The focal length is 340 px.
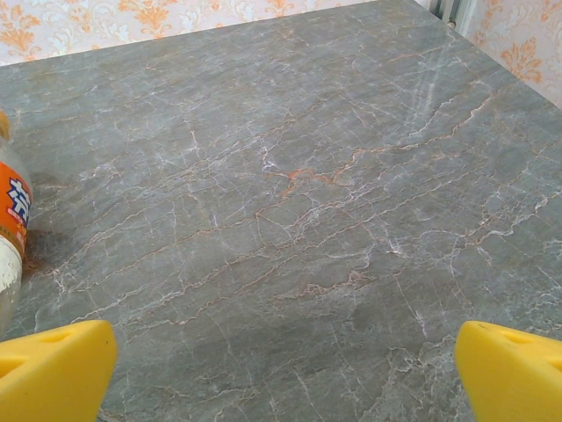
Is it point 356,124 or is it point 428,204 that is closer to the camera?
point 428,204

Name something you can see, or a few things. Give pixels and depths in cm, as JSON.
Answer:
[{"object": "orange-labelled bottle", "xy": [10, 229], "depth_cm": 17.0}]

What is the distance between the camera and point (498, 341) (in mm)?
77

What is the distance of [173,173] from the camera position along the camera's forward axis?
0.239 m

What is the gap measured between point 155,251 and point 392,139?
17.5 cm

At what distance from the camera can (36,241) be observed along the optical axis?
21.0 cm

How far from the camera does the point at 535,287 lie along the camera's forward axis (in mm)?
167

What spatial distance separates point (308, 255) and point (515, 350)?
122 mm

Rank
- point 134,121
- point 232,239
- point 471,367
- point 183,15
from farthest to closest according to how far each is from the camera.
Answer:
1. point 183,15
2. point 134,121
3. point 232,239
4. point 471,367

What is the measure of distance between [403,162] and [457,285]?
9.1cm

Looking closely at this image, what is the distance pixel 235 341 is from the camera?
0.529 feet

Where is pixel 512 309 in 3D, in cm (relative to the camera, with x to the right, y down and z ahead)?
(10.8, 4.8, 16.1)

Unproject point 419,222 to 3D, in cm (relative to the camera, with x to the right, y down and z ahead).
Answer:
(7.7, 0.8, 19.7)

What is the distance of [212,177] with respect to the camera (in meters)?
0.234

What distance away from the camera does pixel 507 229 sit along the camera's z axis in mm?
190

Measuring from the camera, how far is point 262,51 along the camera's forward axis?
0.347 meters

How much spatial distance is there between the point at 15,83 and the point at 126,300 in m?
0.304

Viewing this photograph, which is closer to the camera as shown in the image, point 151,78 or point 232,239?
point 232,239
